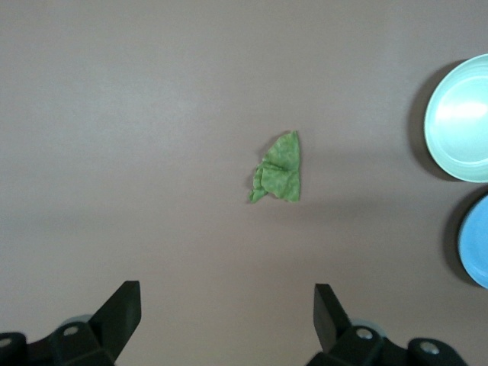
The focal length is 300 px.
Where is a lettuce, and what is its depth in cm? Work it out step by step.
Location: (279, 170)
Edge pixels: (257, 166), (300, 166)
Apparent size = 300 − 257 = 43 px
Real size ≈ 6.9 cm
Distance from the camera = focal length × real size / apparent size = 300 × 6.9 / 43 = 48.1 cm
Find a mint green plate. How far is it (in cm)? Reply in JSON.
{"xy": [460, 118], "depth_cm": 47.2}
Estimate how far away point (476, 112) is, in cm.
47.1
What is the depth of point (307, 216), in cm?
51.0
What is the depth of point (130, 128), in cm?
48.1
